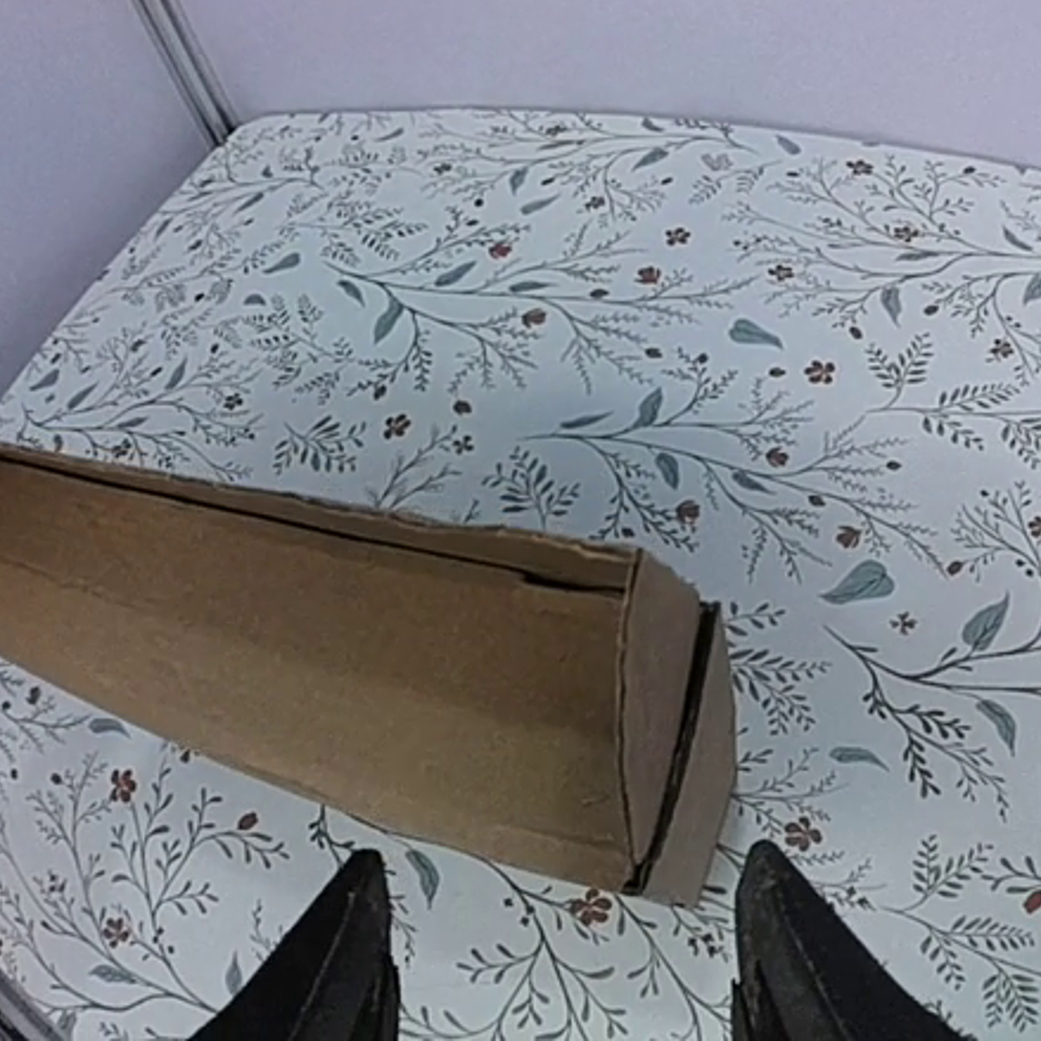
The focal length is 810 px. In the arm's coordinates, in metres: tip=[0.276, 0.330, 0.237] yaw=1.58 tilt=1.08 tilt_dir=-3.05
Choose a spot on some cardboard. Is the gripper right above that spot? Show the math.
Cardboard: pixel (503, 695)
Where the gripper would land: (655, 948)
Gap right in the image ≈ -0.018 m
Gap up in the image ≈ 0.043 m
Image right, in the arm's axes = (cos(yaw), sin(yaw)) = (cos(1.58), sin(1.58)) = (-0.009, 1.000)
Image up, in the arm's axes = (-sin(yaw), cos(yaw)) = (-1.000, -0.009)
Move = gap right * image right + gap up * image up = -0.018 * (-0.009, 1.000) + 0.043 * (-1.000, -0.009) = (-0.043, -0.018) m
Target = tip + move = (0.276, 0.330) + (-0.043, -0.018) = (0.233, 0.312) m
Distance to move = sqrt((-0.043)^2 + (-0.018)^2) = 0.047 m
Lined up (within 0.02 m)? 0.047 >= 0.02, so no
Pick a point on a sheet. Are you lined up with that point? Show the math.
Sheet: pixel (952, 413)
Where the gripper would land: (655, 948)
Gap right in the image ≈ 0.174 m
Gap up in the image ≈ 0.233 m
Image right, in the arm's axes = (cos(yaw), sin(yaw)) = (cos(1.58), sin(1.58)) = (-0.009, 1.000)
Image up, in the arm's axes = (-sin(yaw), cos(yaw)) = (-1.000, -0.009)
Move = gap right * image right + gap up * image up = 0.174 * (-0.009, 1.000) + 0.233 * (-1.000, -0.009) = (-0.235, 0.172) m
Target = tip + move = (0.276, 0.330) + (-0.235, 0.172) = (0.041, 0.502) m
Distance to move = sqrt((-0.235)^2 + 0.172^2) = 0.291 m
Lined up (within 0.02 m)? 0.291 >= 0.02, so no
